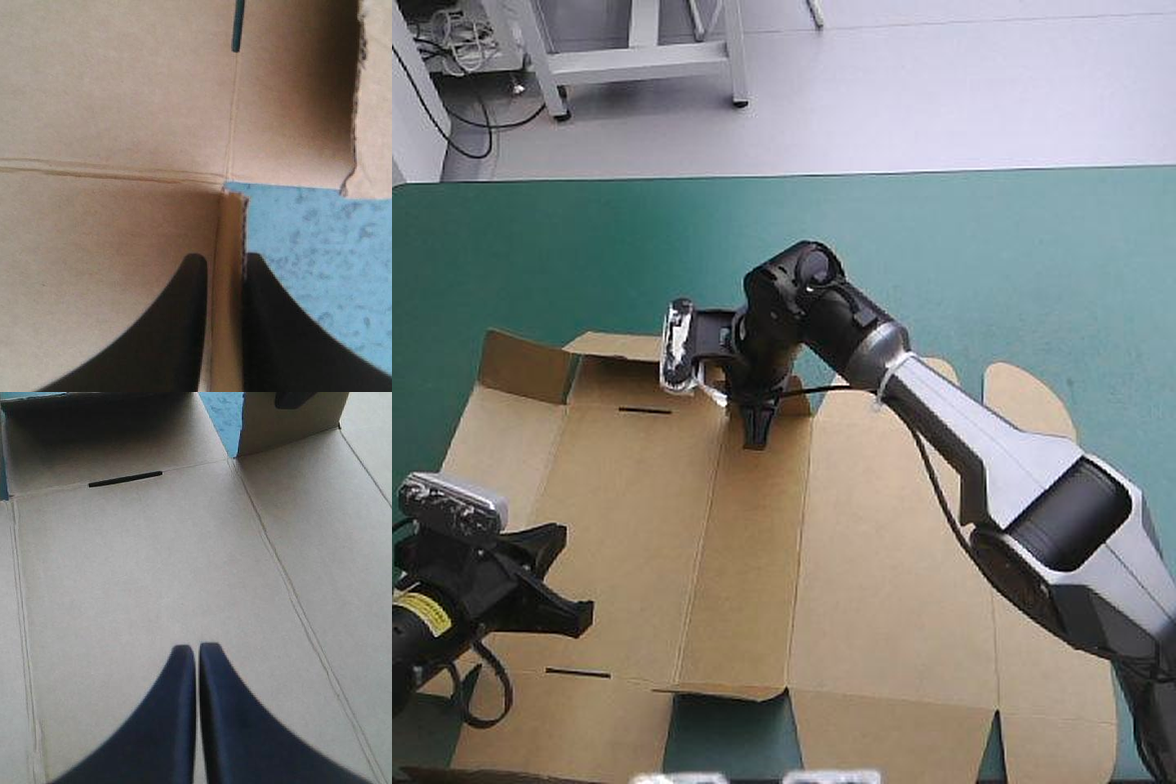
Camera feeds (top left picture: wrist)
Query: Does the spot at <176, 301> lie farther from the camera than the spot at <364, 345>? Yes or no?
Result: No
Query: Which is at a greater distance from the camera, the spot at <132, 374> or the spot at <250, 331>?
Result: The spot at <250, 331>
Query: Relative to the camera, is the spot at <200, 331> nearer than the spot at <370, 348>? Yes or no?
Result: Yes
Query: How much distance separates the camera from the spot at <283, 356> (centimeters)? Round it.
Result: 7 cm
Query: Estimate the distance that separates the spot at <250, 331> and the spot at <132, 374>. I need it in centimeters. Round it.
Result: 4 cm
